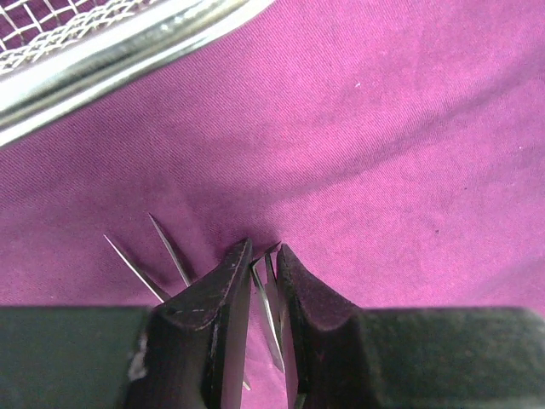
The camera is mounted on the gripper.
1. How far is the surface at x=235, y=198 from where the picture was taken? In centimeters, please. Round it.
About 13 centimeters.
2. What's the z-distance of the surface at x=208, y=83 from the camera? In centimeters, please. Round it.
About 11 centimeters.
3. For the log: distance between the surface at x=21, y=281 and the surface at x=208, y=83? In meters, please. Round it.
About 0.10 meters.
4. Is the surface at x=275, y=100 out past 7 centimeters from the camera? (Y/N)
Y.
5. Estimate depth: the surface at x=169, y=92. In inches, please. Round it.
About 4 inches.
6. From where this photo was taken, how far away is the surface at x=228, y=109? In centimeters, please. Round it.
About 11 centimeters.
